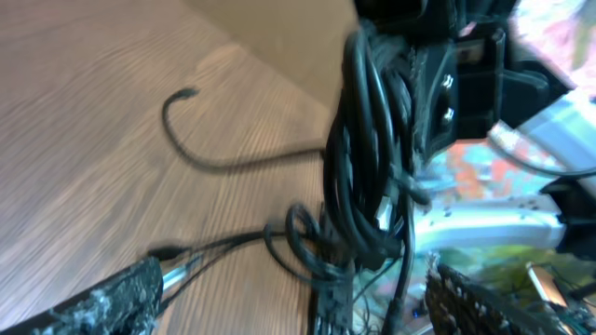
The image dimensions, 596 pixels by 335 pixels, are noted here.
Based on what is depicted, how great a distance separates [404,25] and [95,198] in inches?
15.48

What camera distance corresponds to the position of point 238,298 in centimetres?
41.1

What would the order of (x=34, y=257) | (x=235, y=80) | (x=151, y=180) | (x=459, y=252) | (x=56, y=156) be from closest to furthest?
(x=34, y=257), (x=56, y=156), (x=151, y=180), (x=235, y=80), (x=459, y=252)

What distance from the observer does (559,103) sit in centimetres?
27.6

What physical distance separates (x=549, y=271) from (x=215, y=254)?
1.460 meters

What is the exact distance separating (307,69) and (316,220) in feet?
1.581

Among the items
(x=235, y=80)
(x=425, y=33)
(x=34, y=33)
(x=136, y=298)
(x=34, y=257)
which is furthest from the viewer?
(x=235, y=80)

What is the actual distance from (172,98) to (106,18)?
215 mm

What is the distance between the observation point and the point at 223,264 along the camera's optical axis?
1.402 feet

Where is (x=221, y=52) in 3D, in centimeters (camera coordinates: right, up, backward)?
(-19.7, 29.3, -76.4)

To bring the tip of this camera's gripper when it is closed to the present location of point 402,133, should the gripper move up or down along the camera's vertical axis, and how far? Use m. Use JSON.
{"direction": "up", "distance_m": 0.050}

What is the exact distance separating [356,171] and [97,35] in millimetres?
624

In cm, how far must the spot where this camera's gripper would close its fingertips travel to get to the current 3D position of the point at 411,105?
10.2

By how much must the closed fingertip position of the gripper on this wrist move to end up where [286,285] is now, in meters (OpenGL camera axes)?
(-0.019, -0.148, -0.374)

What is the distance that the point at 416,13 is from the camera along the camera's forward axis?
18.2cm

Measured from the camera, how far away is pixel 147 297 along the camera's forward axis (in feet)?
0.279

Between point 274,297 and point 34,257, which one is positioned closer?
point 34,257

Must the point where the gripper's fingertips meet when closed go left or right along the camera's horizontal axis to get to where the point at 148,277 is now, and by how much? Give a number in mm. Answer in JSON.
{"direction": "left", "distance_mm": 42}

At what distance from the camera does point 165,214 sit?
41.9 cm

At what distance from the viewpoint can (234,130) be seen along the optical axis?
0.614 meters

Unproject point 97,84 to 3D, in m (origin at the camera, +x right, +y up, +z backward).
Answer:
(-0.323, 0.135, -0.481)

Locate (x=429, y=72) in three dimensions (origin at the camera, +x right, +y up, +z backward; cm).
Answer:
(7.4, 5.4, -16.9)

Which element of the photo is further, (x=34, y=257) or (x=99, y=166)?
(x=99, y=166)

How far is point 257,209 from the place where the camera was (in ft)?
1.723

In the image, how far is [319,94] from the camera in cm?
92.4

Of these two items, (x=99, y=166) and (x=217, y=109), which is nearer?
(x=99, y=166)

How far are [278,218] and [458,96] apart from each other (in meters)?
0.400
